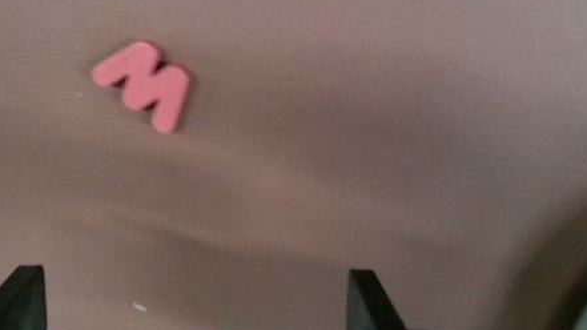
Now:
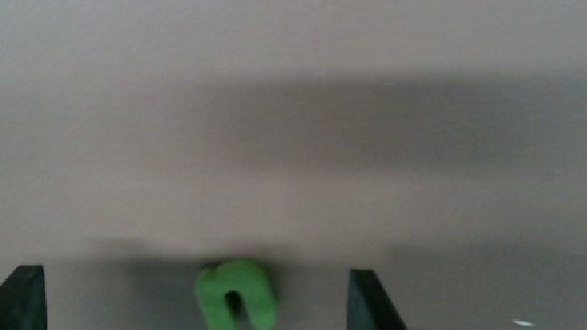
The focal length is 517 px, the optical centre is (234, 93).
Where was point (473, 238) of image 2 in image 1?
[114, 234]
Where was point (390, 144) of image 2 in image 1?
[67, 141]
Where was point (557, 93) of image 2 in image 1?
[206, 145]
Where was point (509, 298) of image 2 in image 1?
[131, 286]
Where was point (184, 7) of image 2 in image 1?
out of view
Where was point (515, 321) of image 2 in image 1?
[132, 304]
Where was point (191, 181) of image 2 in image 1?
out of view
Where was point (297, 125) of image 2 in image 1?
out of view
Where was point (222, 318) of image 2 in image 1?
out of view
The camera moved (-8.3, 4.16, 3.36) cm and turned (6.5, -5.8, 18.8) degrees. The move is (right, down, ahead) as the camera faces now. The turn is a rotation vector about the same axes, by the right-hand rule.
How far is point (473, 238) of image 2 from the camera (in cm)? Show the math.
In image 1: (114, 234)
Lens distortion: small
With the camera's turn undone = (114, 234) rotated by (-6.5, 5.8, -18.8) degrees = (226, 320)
Shift in x = 226 - 473 = -247 px
Pixels from centre = 226 - 234 = -8 px
Depth = (focal length * move right - pixels from centre * move ahead) / shift = (517 * (-8.3) - (-8) * 3.36) / (-247) = (-4291.1 - (-26.88)) / (-247) = -4264.22 / (-247) = 17.3 cm
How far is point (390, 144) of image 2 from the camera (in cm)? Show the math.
In image 1: (67, 141)
Lens distortion: small
With the camera's turn undone = (67, 141) rotated by (-6.5, 5.8, -18.8) degrees = (153, 241)
Shift in x = 153 - 390 = -237 px
Pixels from centre = 153 - 234 = -81 px
Depth = (focal length * move right - pixels from centre * move ahead) / shift = (517 * (-8.3) - (-81) * 3.36) / (-237) = (-4291.1 - (-272.16)) / (-237) = -4018.94 / (-237) = 17.0 cm
